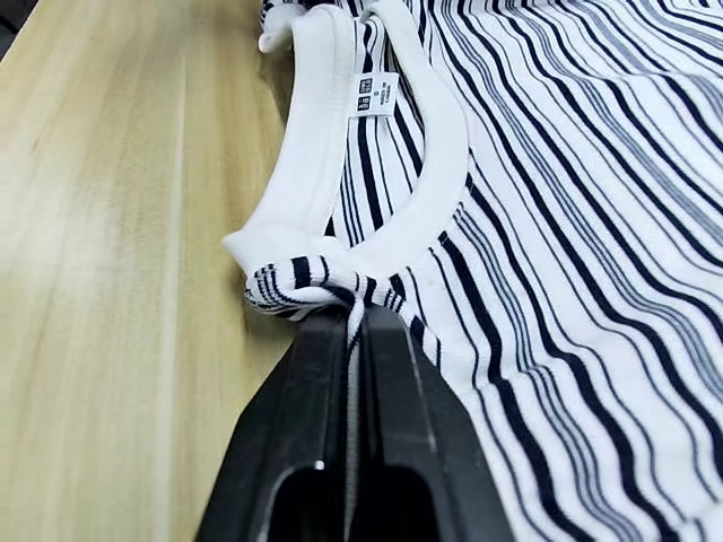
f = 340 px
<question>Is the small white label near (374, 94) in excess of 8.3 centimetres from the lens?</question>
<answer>yes</answer>
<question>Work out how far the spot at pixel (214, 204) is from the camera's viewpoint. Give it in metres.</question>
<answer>0.128 metres</answer>
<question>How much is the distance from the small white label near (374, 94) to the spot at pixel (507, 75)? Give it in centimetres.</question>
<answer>6.3 centimetres</answer>
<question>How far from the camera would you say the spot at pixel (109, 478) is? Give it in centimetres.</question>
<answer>8.4 centimetres</answer>
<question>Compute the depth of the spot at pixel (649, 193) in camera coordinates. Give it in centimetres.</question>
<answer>11.2 centimetres</answer>
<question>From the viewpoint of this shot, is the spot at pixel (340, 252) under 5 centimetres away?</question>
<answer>no</answer>
